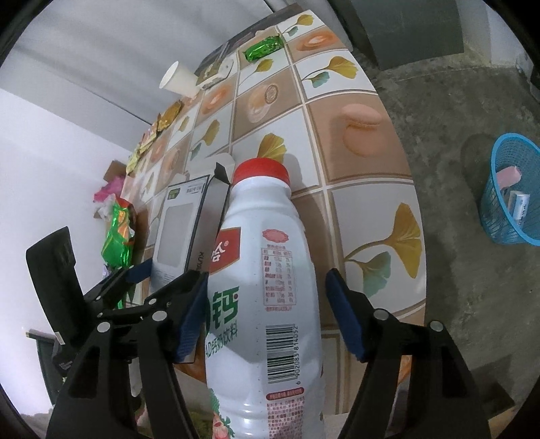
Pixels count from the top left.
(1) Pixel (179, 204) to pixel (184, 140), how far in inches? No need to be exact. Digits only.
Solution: 7
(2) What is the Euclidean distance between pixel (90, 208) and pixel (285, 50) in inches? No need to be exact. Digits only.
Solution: 69
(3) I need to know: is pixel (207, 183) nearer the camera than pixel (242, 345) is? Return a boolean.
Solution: false
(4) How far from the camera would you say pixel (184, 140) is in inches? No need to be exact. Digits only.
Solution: 13
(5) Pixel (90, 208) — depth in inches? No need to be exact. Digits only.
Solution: 48
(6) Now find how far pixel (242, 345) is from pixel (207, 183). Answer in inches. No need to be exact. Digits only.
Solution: 6
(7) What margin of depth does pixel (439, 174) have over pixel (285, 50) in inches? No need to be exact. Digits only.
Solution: 8
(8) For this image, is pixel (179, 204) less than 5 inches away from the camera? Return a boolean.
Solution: false
